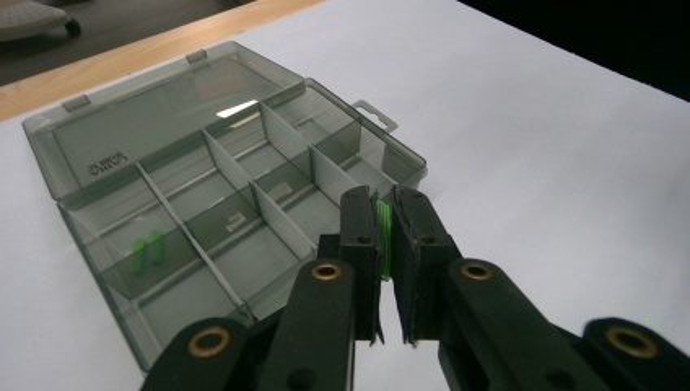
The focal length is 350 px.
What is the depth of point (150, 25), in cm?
154.4
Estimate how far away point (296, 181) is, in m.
0.256
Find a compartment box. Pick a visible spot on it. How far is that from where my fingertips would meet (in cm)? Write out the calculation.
Where the fingertips would meet: at (375, 219), depth ≈ 11.4 cm
Compartment box: at (202, 160), depth ≈ 26.9 cm
Ahead = object depth - fingertip depth = 26.9 - 11.4 = 15.5 cm
Right of the fingertips ≈ -11.9 cm
Down from the fingertips ≈ -3.4 cm
Total distance = √(ahead² + right² + down²) = √(15.5² + (-11.9)² + (-3.4)²) = 19.8 cm
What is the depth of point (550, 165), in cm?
29.6
